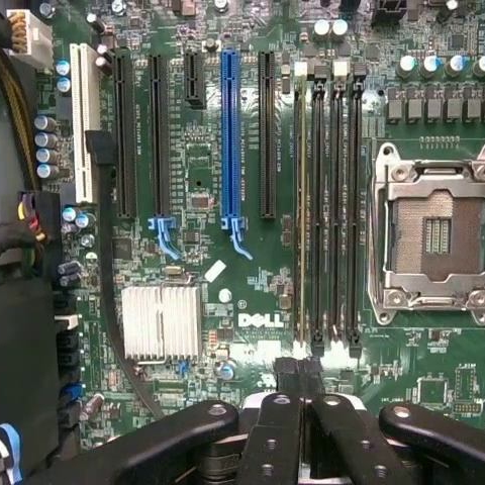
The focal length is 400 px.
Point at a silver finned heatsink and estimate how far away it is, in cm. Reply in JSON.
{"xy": [158, 321], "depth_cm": 23.4}
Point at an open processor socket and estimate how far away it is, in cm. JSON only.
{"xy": [438, 237], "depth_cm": 22.5}
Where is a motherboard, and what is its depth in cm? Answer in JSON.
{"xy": [276, 293], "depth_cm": 23.6}
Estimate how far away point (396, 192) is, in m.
0.220
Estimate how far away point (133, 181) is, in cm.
23.3
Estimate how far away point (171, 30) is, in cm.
22.5
